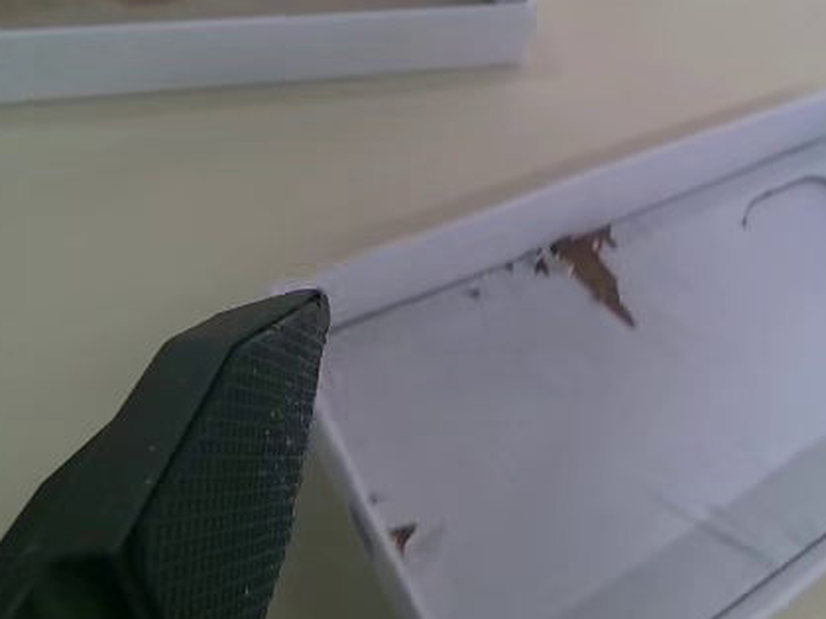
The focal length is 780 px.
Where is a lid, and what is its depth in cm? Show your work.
Pixel: (695, 478)
Opposite edges: (532, 195), (821, 572)
Span in pixels = √((821 - 532)² + (572 - 195)²) = 475 px
True span ≈ 10.8 cm
Distance = focal length · true span / span in pixels = 780 · 10.8 / 475 = 17.7 cm
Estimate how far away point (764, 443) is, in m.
0.189
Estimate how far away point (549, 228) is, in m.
0.204
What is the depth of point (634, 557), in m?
0.164
